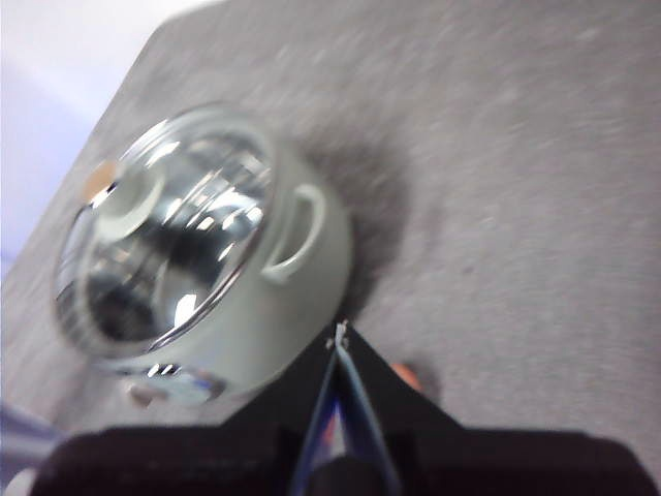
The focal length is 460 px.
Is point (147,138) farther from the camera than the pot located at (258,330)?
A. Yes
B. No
A. Yes

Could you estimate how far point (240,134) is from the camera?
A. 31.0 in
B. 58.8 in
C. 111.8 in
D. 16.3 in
D. 16.3 in

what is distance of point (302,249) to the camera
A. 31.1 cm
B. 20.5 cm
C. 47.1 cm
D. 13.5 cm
A. 31.1 cm

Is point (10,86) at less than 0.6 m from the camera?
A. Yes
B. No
B. No

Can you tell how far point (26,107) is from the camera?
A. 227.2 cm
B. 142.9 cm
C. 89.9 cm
C. 89.9 cm

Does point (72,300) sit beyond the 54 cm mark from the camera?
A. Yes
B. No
B. No

